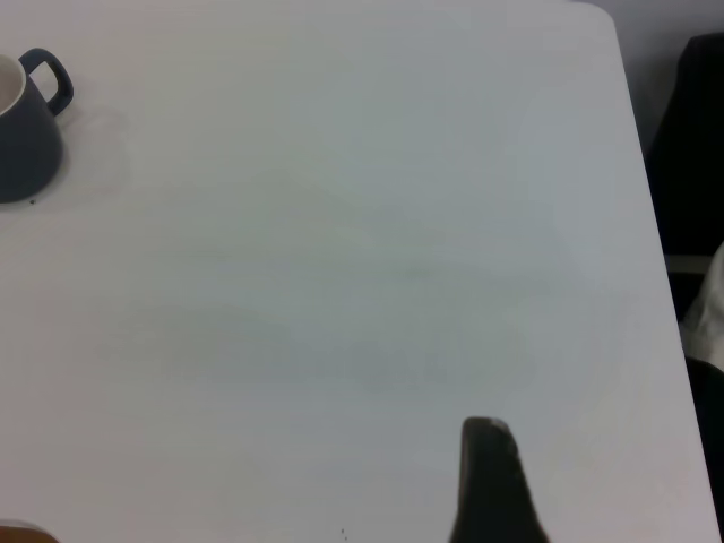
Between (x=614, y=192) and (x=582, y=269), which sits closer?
(x=582, y=269)

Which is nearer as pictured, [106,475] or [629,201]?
[106,475]

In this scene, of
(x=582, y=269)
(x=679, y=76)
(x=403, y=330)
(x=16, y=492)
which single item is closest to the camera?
(x=16, y=492)

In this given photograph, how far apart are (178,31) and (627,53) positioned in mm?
527

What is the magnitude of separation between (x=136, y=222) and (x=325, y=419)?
21.9 centimetres

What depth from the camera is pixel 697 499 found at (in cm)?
46.6

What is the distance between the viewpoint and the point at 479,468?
4.16 inches

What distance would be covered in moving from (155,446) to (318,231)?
0.669 feet

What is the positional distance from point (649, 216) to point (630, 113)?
116 mm

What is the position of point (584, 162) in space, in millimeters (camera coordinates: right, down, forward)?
(201, -101, 608)

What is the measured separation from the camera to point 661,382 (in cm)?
50.7

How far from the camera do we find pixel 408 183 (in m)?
0.58

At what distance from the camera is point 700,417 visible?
2.149 feet

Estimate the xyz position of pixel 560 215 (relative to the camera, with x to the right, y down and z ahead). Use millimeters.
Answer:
(171, -52, 577)

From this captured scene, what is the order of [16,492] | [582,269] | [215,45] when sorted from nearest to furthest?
[16,492] < [582,269] < [215,45]

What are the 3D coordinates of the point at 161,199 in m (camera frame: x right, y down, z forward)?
(-0.157, -0.063, 0.558)

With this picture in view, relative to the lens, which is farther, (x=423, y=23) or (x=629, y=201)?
(x=423, y=23)

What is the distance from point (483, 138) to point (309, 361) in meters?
0.26

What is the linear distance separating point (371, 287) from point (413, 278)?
0.03 m

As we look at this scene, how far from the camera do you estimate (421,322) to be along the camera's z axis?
20.39 inches

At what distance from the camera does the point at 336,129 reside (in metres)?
0.61

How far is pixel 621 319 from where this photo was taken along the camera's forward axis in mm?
531

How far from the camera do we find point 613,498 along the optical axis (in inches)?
18.22
